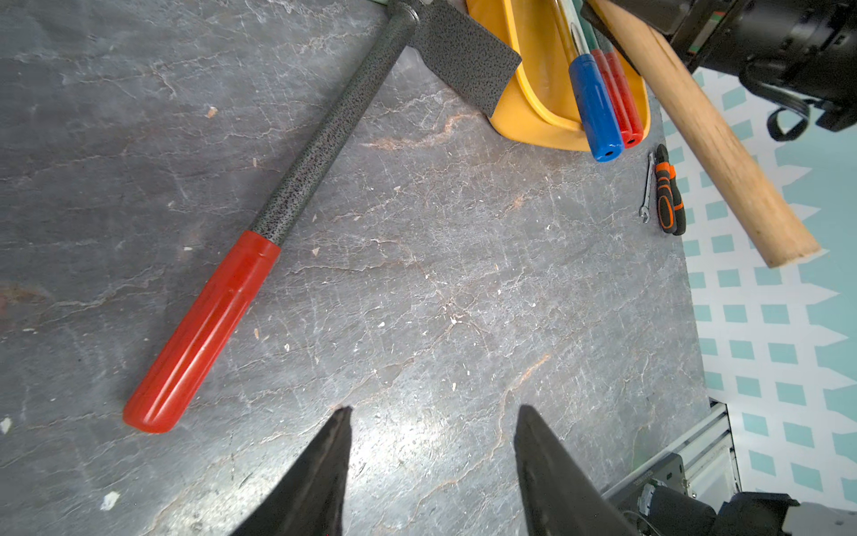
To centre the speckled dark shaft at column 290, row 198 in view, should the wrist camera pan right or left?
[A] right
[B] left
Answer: B
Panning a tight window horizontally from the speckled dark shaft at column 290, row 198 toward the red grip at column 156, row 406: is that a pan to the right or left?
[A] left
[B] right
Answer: A
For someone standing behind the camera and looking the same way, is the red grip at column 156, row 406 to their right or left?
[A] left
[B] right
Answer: A
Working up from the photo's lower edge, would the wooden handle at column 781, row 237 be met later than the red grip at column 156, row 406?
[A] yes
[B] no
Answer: A
